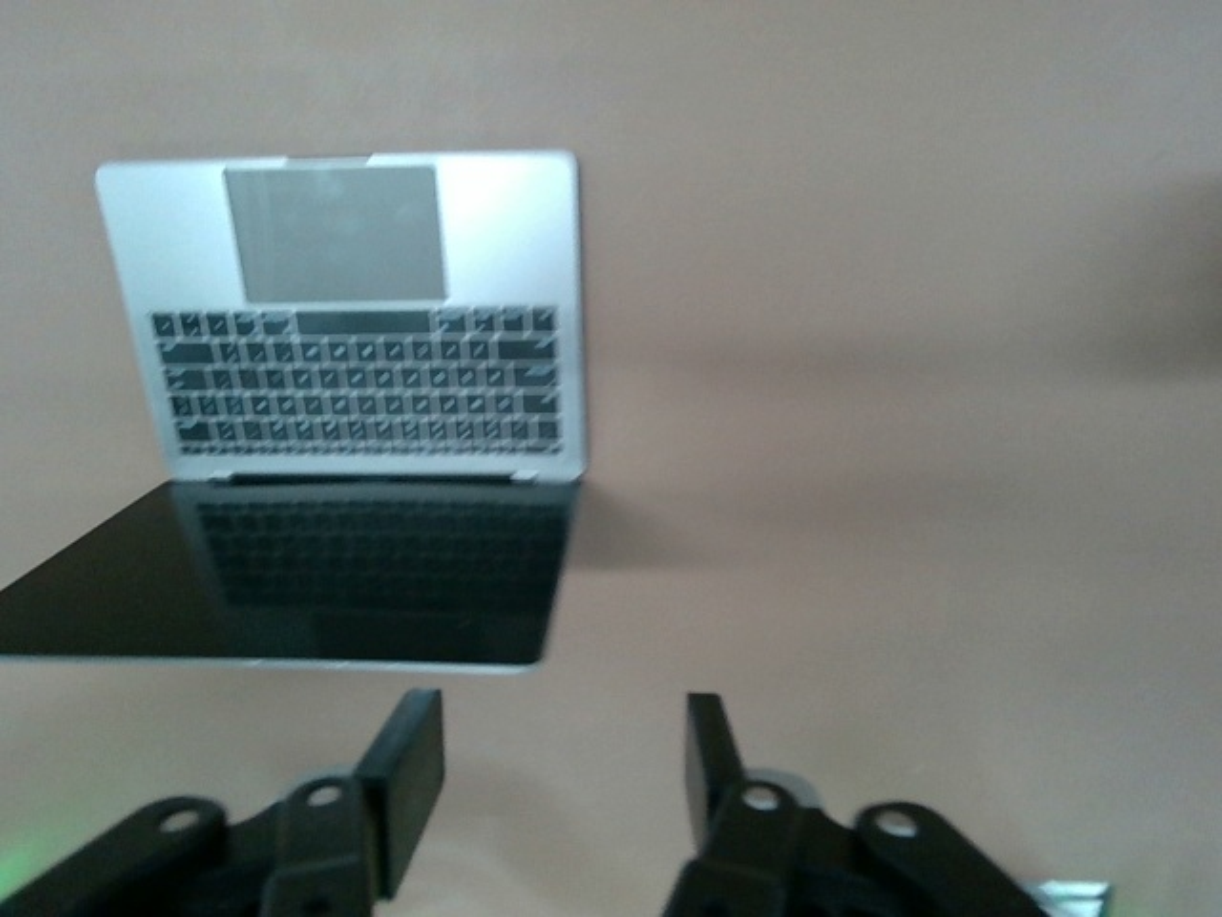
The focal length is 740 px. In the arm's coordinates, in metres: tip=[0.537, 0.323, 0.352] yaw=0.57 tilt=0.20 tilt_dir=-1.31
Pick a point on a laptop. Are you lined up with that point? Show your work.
Laptop: at (358, 325)
Going straight down, the gripper lands at: (626, 390)
Error right in the picture ~ -0.176 m
Error up in the picture ~ 0.046 m
Picture right, in the arm's axes = (cos(yaw), sin(yaw)) = (cos(0.57), sin(0.57)) = (0.842, 0.540)
Picture up, in the arm's axes = (-sin(yaw), cos(yaw)) = (-0.540, 0.842)
Move = error right * picture right + error up * picture up = -0.176 * (0.842, 0.540) + 0.046 * (-0.540, 0.842) = (-0.173, -0.056) m
Goal = tip + move = (0.537, 0.323) + (-0.173, -0.056) = (0.364, 0.267) m
Distance to move = sqrt((-0.173)**2 + (-0.056)**2) = 0.182 m
Lined up (within 0.02 m)? 0.182 >= 0.02, so no
